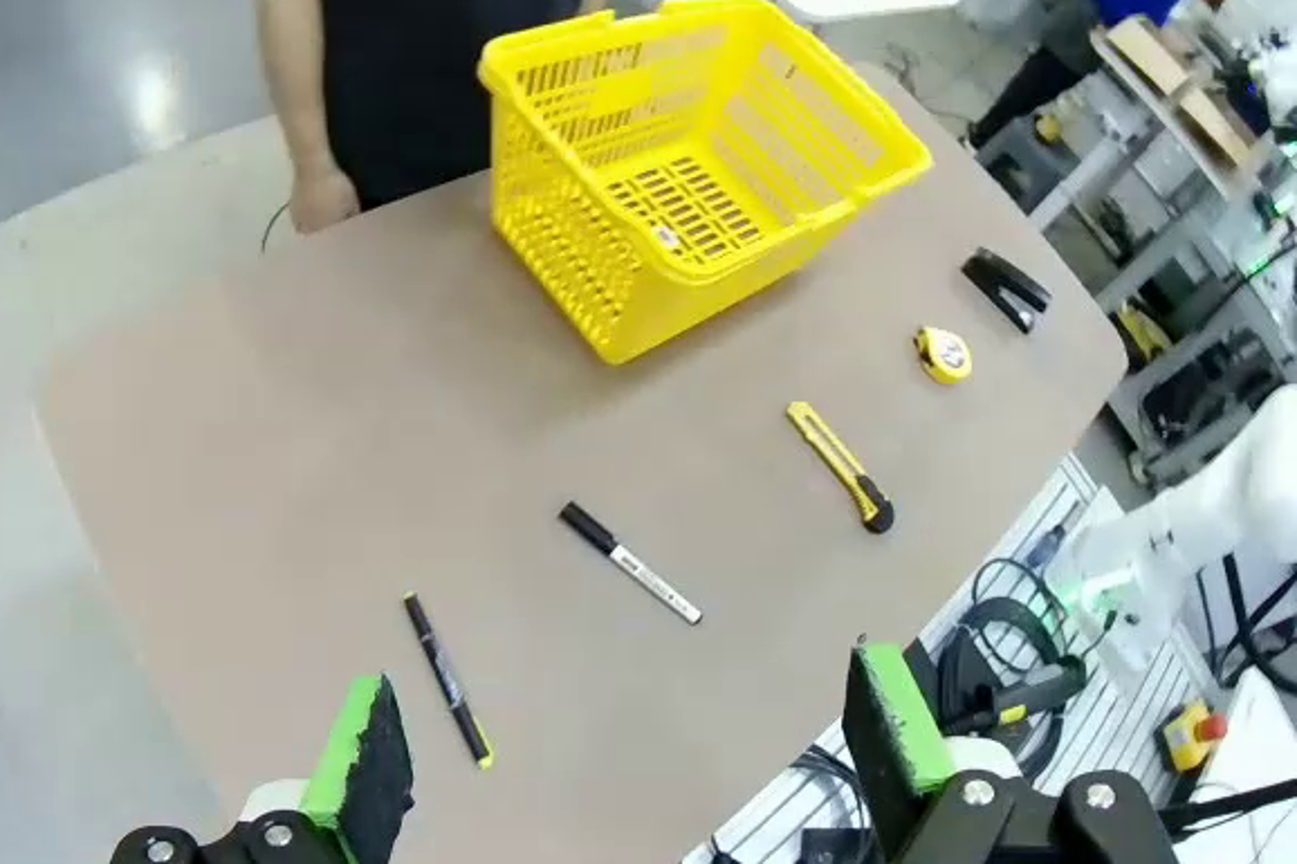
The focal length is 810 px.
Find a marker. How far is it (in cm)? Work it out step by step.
Pixel: (571, 515)
Edges: (564, 507), (697, 621)
Apparent span = √((697 - 564)² + (621 - 507)²) = 175 px
Actual span ≈ 13.7 cm
Depth = focal length · actual span / apparent span = 810 · 13.7 / 175 = 63.4 cm
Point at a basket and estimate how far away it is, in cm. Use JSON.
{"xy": [685, 149], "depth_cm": 84.1}
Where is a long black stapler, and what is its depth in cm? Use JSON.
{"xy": [1015, 295], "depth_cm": 89.2}
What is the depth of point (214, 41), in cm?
196.8
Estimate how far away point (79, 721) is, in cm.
114.8
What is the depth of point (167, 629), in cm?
50.5
